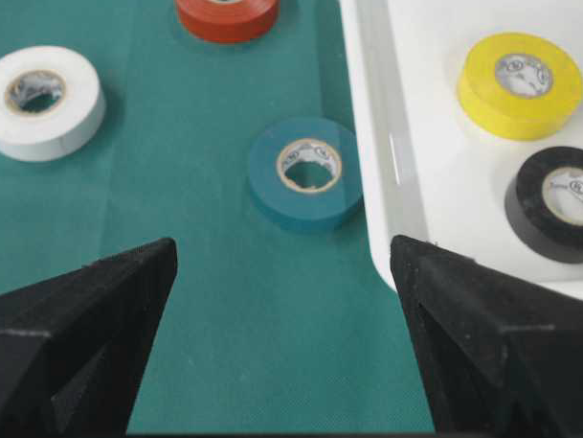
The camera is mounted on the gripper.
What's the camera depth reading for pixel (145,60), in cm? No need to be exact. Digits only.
41

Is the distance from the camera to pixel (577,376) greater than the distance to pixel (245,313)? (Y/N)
N.

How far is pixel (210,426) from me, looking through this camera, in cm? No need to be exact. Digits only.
30

